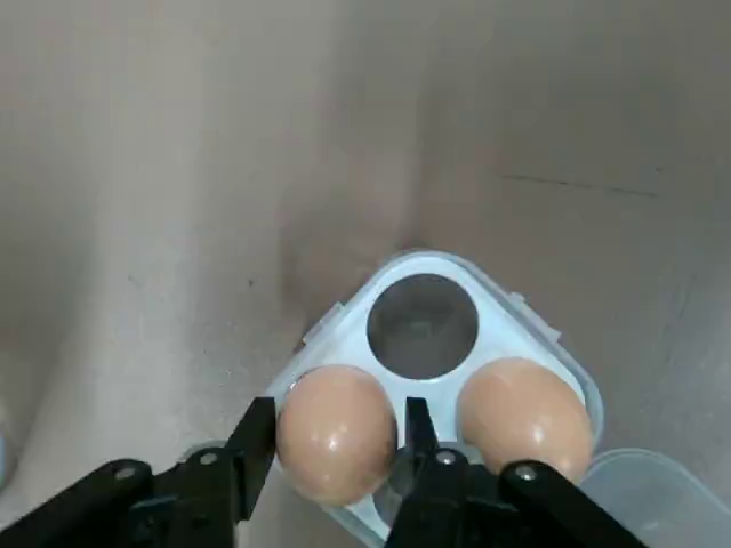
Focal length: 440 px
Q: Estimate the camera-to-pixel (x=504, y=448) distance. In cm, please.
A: Roughly 13.7 cm.
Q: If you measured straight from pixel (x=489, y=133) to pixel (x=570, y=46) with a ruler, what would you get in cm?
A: Roughly 4.5 cm.
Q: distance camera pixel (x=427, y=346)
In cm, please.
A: Roughly 18.2 cm.
